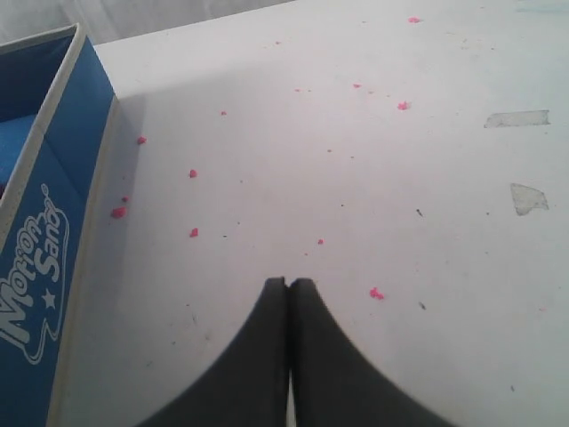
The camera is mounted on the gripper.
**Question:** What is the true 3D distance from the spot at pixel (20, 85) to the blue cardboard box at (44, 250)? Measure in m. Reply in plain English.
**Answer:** The Euclidean distance from the spot at pixel (20, 85) to the blue cardboard box at (44, 250) measures 0.278 m.

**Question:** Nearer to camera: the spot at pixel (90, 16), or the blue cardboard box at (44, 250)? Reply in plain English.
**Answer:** Between the spot at pixel (90, 16) and the blue cardboard box at (44, 250), the one that comes first in depth is the blue cardboard box at (44, 250).

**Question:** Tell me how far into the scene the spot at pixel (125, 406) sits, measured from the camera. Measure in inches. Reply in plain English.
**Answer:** Seen from the camera, the spot at pixel (125, 406) lies at a depth of 8.4 in.

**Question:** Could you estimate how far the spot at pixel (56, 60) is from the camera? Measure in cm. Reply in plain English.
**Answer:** The camera sees the spot at pixel (56, 60) at a depth of 43.7 cm.

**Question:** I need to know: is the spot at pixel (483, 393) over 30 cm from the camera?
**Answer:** no

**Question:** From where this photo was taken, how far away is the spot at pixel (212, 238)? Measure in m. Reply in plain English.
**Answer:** The distance from the camera to the spot at pixel (212, 238) is 0.287 m.

